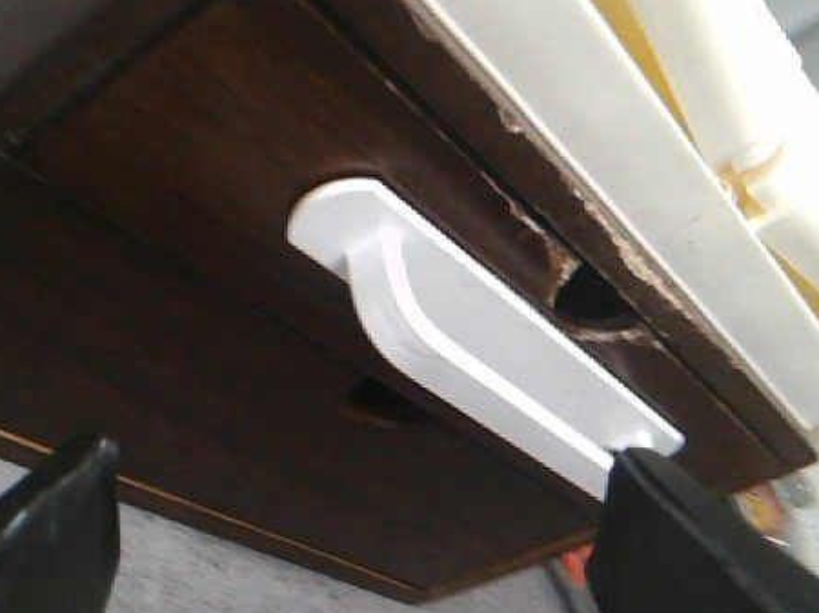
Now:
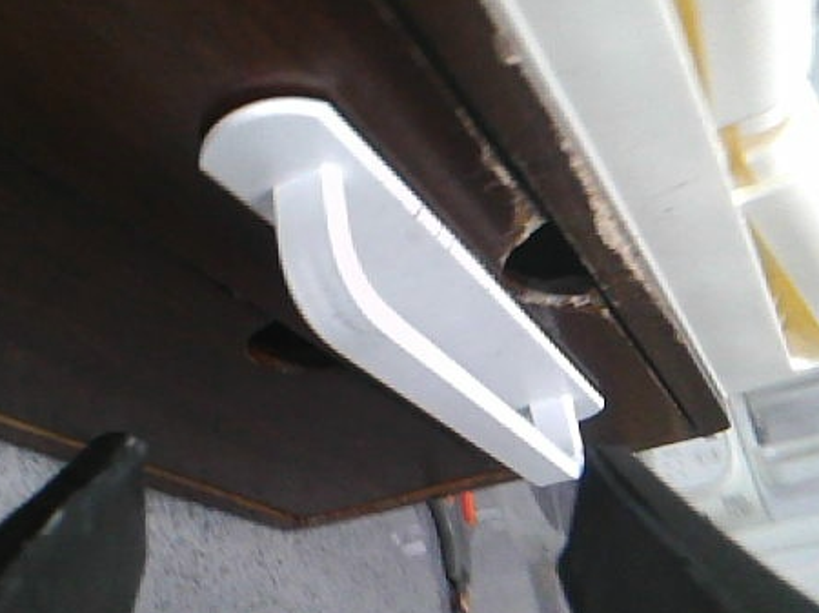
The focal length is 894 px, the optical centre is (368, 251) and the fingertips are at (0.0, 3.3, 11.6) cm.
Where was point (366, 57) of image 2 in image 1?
[403, 141]
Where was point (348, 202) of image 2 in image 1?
[406, 258]
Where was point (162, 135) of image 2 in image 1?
[258, 219]
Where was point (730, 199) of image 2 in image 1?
[744, 228]
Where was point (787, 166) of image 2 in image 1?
[789, 194]
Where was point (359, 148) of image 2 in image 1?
[409, 213]
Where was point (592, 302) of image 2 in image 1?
[642, 335]
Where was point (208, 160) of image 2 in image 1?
[293, 235]
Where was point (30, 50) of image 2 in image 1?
[160, 165]
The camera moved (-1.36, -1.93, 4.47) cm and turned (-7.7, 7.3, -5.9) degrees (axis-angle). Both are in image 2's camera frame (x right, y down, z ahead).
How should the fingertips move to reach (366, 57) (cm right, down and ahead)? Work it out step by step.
Same point in image 1: (403, 141)
Lens distortion: small
Corrected for the turn = (403, 141) rotated by (7.7, -7.3, 5.9) degrees = (306, 14)
Shift in x = 306 - 366 = -60 px
Pixels from centre = 306 - 368 = -62 px
Depth = (focal length * move right - pixels from centre * move ahead) / shift = (894 * (-1.36) - (-62) * 4.47) / (-60) = (-1215.84 - (-277.14)) / (-60) = -938.7 / (-60) = 15.6 cm
Right of the camera = (x - centre x) * depth / focal length = (366 - 368) * 15.6 / 894 = 0.0 cm
Down from the camera = (y - centre y) * depth / focal length = (57 - 251) * 15.6 / 894 = -3.4 cm
From the fingertips = (right, down, depth) - fingertips = (0.0, -3.4, 15.6) - (0.0, 3.3, 11.6) = (0.0, -6.7, 4.0) cm
Would closing now pinch that exact spot? no
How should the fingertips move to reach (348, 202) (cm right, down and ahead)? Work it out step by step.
Same point in image 1: (406, 258)
Lens distortion: small
Corrected for the turn = (406, 258) rotated by (7.7, -7.3, 5.9) degrees = (297, 135)
Shift in y = 135 - 202 = -67 px
Pixels from centre = 135 - 251 = -116 px
Depth = (focal length * move down - pixels from centre * move ahead) / shift = (894 * (-1.93) - (-116) * 4.47) / (-67) = (-1725.42 - (-518.52)) / (-67) = -1206.9 / (-67) = 18.0 cm
Right of the camera = (x - centre x) * depth / focal length = (348 - 368) * 18.0 / 894 = -0.4 cm
Down from the camera = (y - centre y) * depth / focal length = (202 - 251) * 18.0 / 894 = -1.0 cm
From the fingertips = (right, down, depth) - fingertips = (-0.4, -1.0, 18.0) - (0.0, 3.3, 11.6) = (-0.4, -4.3, 6.4) cm
Would closing now pinch that exact spot? no
